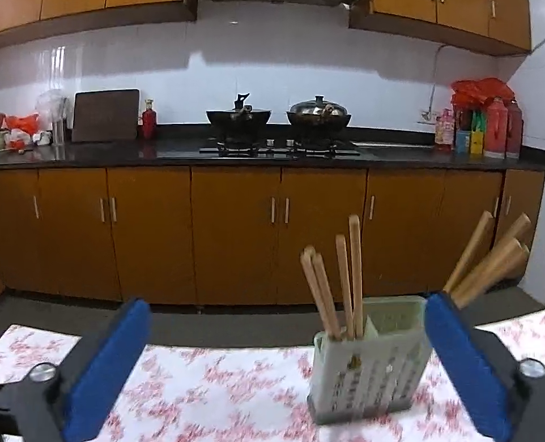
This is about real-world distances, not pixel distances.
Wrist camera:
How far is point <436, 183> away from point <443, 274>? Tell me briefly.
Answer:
Straight line: 51 cm.
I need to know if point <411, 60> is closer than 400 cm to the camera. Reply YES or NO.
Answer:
YES
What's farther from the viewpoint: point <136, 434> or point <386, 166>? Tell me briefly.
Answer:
Point <386, 166>, I'd say.
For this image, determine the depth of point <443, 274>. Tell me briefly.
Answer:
Somewhere near 169 cm.
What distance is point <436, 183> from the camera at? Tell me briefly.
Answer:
Around 153 cm.
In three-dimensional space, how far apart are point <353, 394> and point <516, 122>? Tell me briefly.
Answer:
I get 206 cm.
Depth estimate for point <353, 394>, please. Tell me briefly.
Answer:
Roughly 35 cm from the viewpoint.
